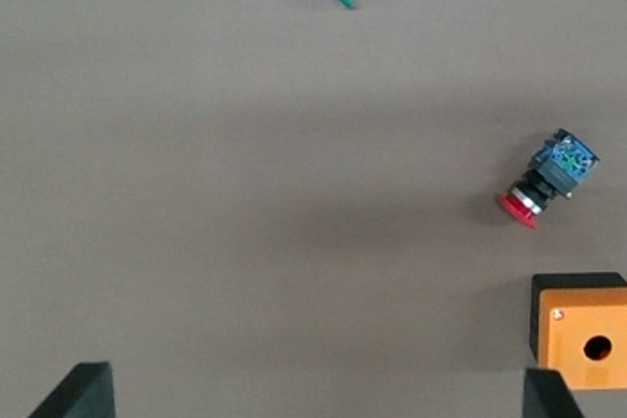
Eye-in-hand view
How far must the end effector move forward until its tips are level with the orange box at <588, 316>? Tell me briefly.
The orange box at <588, 316> is 14.1 in ahead.
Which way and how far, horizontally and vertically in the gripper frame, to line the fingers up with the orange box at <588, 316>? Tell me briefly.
You'd move 7.2 in right and 5.0 in down.
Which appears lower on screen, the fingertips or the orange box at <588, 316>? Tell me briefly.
The fingertips are lower in the image.
